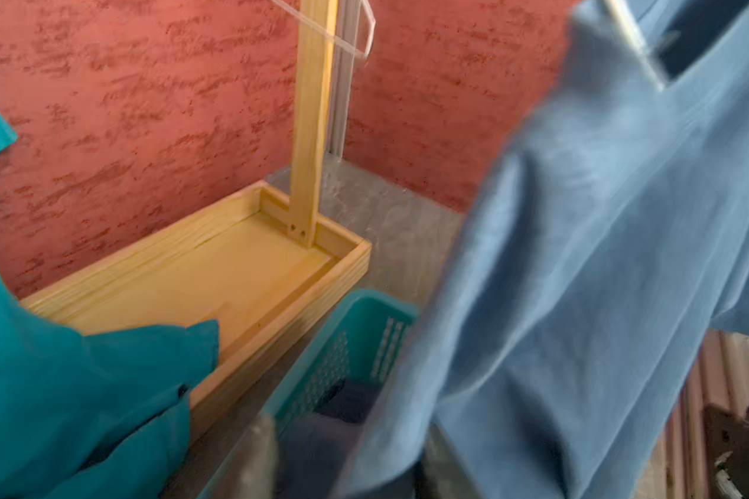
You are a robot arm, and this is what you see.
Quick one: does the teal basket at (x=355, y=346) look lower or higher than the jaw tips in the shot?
higher
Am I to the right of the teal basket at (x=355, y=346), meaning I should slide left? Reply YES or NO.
NO
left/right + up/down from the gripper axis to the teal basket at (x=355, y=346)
right: 16 mm, down: 242 mm
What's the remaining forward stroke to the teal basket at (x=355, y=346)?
~268 mm
